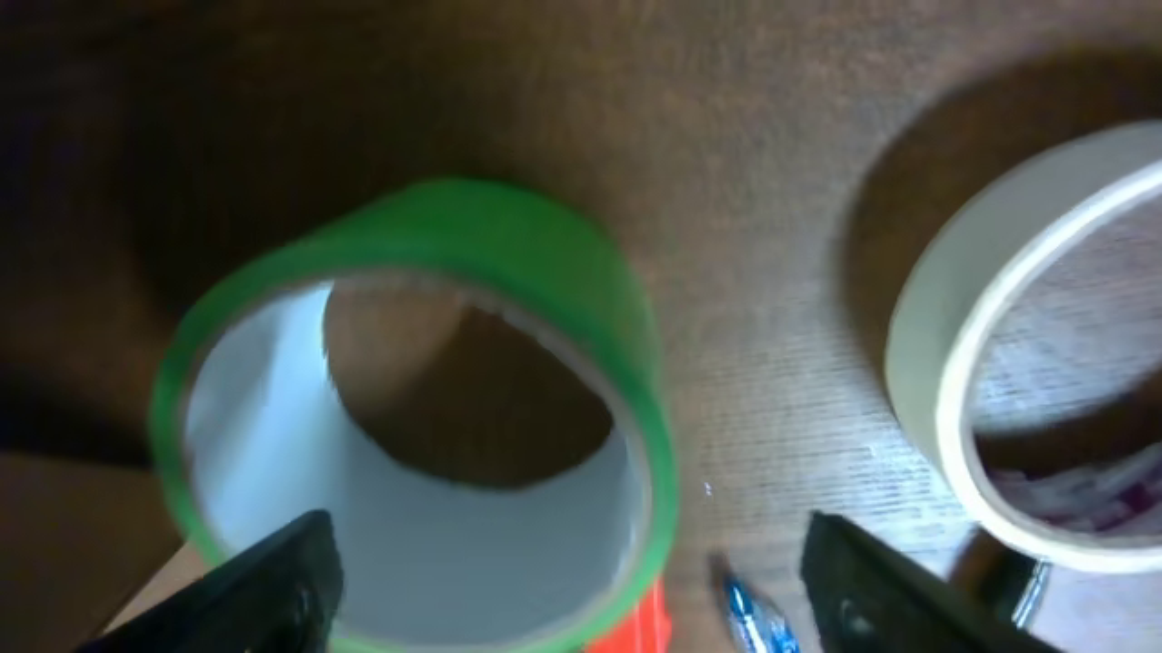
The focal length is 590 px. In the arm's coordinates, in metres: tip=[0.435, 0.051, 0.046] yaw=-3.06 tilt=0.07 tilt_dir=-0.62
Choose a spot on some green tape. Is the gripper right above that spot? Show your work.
Green tape: at (509, 229)
Where the gripper would land: (588, 382)
Gap right in the picture ~ -0.012 m
Gap up in the picture ~ 0.045 m
Picture right, in the arm's axes = (cos(yaw), sin(yaw)) = (cos(-3.06), sin(-3.06)) = (-0.997, -0.082)
Picture up, in the arm's axes = (-sin(yaw), cos(yaw)) = (0.082, -0.997)
Move = gap right * picture right + gap up * picture up = -0.012 * (-0.997, -0.082) + 0.045 * (0.082, -0.997) = (0.016, -0.044) m
Target = tip + move = (0.435, 0.051) + (0.016, -0.044) = (0.451, 0.007) m
Length of the move = sqrt(0.016**2 + (-0.044)**2) = 0.047 m
Lined up (within 0.02 m)? 0.047 >= 0.02, so no
